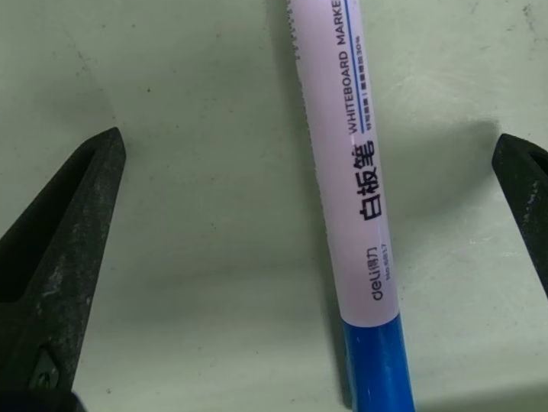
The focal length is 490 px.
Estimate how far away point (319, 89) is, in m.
0.109
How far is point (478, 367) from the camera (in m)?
0.145
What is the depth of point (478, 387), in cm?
14.6
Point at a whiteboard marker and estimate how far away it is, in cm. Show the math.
Location: (340, 142)
Endpoints: (315, 165), (378, 155)
Span in pixels = √((378 − 315)² + (165 − 155)²) = 64 px
Physical span ≈ 1.5 cm
Depth = focal length × physical span / span in pixels = 490 × 1.5 / 64 = 11.5 cm
